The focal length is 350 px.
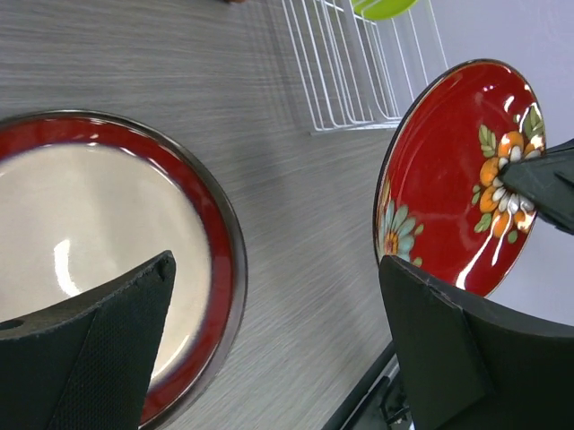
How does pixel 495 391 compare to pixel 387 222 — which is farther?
pixel 387 222

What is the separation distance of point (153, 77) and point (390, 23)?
0.558 meters

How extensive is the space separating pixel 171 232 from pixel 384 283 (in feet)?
0.593

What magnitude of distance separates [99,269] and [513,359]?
232mm

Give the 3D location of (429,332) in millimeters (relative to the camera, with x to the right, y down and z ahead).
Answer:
(40, 33, 100)

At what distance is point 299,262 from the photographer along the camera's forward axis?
409 mm

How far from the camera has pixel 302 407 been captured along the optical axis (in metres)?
0.375

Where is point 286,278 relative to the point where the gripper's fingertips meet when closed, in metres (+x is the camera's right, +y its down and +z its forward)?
(0.002, 0.050, 0.241)

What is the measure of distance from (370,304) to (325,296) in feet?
0.346

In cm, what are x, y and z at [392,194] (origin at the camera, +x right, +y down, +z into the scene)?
(5.5, -1.2, 18.5)

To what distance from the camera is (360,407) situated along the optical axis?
0.448 m

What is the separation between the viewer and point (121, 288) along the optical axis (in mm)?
102

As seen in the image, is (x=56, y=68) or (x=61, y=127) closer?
(x=61, y=127)

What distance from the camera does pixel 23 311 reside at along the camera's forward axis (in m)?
0.197

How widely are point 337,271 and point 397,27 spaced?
54.3 centimetres

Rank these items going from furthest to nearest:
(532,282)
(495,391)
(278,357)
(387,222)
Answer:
(532,282)
(278,357)
(387,222)
(495,391)

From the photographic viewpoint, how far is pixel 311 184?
452 mm

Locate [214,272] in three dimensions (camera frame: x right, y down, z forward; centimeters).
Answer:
(-6.0, 4.6, 28.9)

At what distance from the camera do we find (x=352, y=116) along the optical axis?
55.4 centimetres

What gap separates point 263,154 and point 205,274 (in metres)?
0.167

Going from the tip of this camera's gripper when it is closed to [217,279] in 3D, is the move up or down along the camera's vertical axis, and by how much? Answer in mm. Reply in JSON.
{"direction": "down", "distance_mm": 33}

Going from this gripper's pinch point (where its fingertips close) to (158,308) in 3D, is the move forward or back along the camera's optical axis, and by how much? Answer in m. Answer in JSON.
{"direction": "back", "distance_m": 0.023}

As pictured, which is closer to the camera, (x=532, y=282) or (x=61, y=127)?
(x=61, y=127)

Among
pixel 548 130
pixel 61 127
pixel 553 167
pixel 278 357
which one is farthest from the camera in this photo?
pixel 548 130

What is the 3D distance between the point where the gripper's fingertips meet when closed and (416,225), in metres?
0.100

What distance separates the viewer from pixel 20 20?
24.4cm

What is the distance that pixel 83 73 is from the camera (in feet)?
0.883
